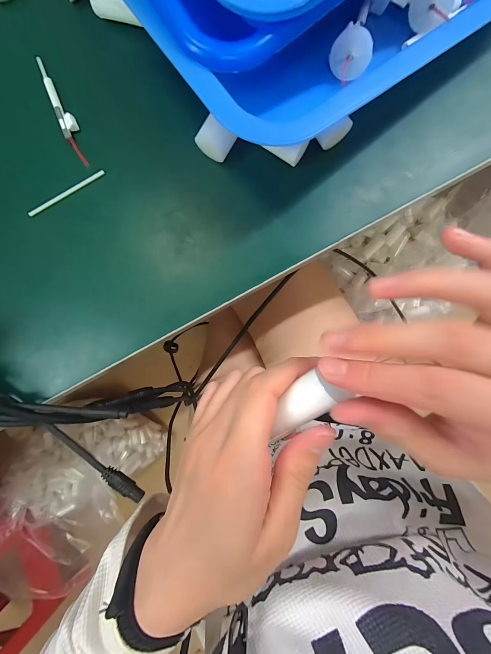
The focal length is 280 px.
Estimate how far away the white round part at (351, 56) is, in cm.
15.1
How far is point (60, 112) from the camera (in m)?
0.189
